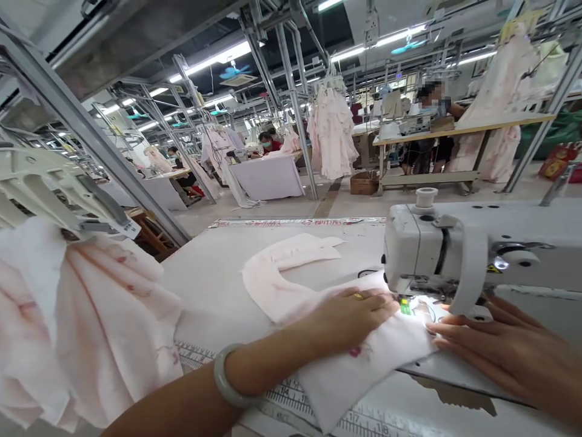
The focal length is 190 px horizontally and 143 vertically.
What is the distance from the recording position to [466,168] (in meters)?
2.374

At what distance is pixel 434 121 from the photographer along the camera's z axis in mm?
1797

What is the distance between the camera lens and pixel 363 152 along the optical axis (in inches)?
130.80

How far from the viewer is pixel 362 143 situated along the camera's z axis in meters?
3.038

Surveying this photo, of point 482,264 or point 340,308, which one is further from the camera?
point 340,308

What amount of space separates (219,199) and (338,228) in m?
3.362

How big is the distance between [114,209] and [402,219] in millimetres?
303

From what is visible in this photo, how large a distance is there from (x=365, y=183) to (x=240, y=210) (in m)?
1.813

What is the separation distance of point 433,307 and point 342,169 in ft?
7.104

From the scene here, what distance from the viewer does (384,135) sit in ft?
5.957

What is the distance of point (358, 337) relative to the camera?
0.788ft

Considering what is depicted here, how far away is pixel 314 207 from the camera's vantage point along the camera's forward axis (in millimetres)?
2338

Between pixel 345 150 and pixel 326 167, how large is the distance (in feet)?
1.030

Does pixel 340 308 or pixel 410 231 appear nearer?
pixel 410 231

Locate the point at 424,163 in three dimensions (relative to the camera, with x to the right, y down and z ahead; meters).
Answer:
(1.670, -0.912, 2.513)

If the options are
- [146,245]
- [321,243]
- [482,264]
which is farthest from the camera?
[146,245]

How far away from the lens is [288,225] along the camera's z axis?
2.014 feet

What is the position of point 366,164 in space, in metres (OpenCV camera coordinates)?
(1.383, -1.309, 3.602)

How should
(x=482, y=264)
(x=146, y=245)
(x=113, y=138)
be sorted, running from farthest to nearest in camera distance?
(x=113, y=138), (x=146, y=245), (x=482, y=264)

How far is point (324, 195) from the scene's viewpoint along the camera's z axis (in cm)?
276.7

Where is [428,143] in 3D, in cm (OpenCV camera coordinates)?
(158.4, -115.2, 230.5)

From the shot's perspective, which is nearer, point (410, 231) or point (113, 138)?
point (410, 231)

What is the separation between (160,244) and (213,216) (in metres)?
1.797
